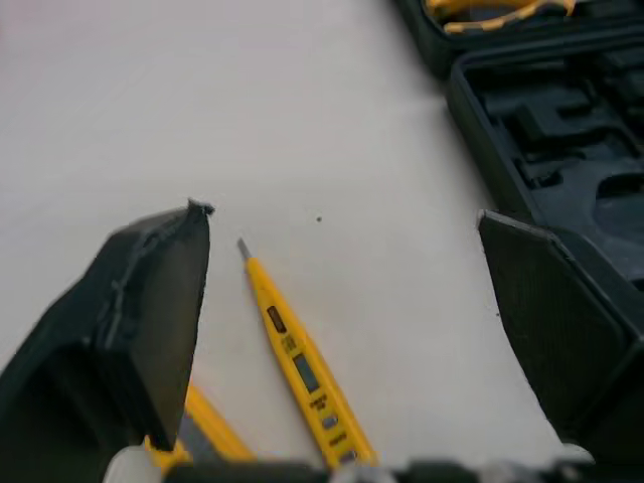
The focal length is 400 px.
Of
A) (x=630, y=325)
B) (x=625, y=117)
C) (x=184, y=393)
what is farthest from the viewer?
(x=625, y=117)

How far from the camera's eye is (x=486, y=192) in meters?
0.226

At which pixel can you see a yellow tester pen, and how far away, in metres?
(301, 366), 0.181 metres

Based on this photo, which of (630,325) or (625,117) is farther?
(625,117)

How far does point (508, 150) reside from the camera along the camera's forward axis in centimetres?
23.0

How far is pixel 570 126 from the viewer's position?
234 mm

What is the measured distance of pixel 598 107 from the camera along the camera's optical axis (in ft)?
0.810

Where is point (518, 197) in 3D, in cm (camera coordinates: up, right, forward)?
(2.3, 10.3, 20.8)

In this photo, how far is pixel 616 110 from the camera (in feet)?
0.798

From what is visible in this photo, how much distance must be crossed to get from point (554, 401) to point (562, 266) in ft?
0.083

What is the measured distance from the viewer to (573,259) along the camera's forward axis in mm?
65

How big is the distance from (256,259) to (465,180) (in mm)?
129

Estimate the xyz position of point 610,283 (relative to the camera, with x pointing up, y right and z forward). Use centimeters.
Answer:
(-0.7, 4.4, 6.0)

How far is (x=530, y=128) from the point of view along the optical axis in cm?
23.3

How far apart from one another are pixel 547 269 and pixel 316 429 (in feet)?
0.422

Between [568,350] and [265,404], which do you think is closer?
[568,350]

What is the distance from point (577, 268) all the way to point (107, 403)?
0.253 ft

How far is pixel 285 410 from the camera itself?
175 mm
